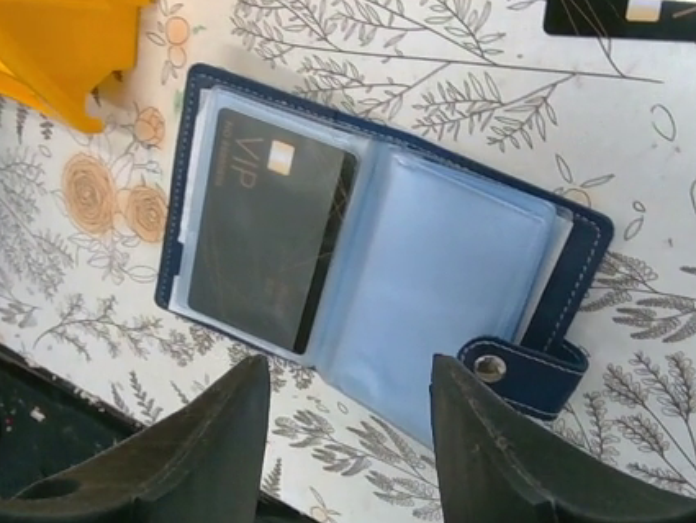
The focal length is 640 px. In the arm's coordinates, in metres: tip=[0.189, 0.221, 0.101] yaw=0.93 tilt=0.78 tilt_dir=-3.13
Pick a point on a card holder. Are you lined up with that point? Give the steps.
Card holder: pixel (439, 230)
Going straight down, the gripper lands at: (469, 295)
Error right in the picture ≈ -0.011 m
Error up in the picture ≈ 0.020 m
Picture right, in the arm's axes = (cos(yaw), sin(yaw)) = (cos(0.93), sin(0.93)) = (0.598, 0.802)
Picture up, in the arm's axes = (-sin(yaw), cos(yaw)) = (-0.802, 0.598)
Move = error right · picture right + error up · picture up = -0.011 · (0.598, 0.802) + 0.020 · (-0.802, 0.598) = (-0.023, 0.003) m
Goal = tip + move = (0.189, 0.221) + (-0.023, 0.003) = (0.166, 0.224) m
Distance to move = √((-0.023)² + 0.003²) = 0.023 m
Lined up (within 0.02 m)? 0.023 ≥ 0.02, so no
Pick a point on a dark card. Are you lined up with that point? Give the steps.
Dark card: pixel (279, 186)
Going straight down, the gripper lands at: (469, 295)
Error right in the picture ≈ -0.069 m
Error up in the picture ≈ 0.032 m
Picture right, in the arm's axes = (cos(yaw), sin(yaw)) = (cos(0.93), sin(0.93)) = (0.598, 0.802)
Picture up, in the arm's axes = (-sin(yaw), cos(yaw)) = (-0.802, 0.598)
Move = error right · picture right + error up · picture up = -0.069 · (0.598, 0.802) + 0.032 · (-0.802, 0.598) = (-0.067, -0.036) m
Goal = tip + move = (0.189, 0.221) + (-0.067, -0.036) = (0.122, 0.185) m
Distance to move = √((-0.067)² + (-0.036)²) = 0.076 m
Lined up (within 0.02 m)? 0.076 ≥ 0.02, so no
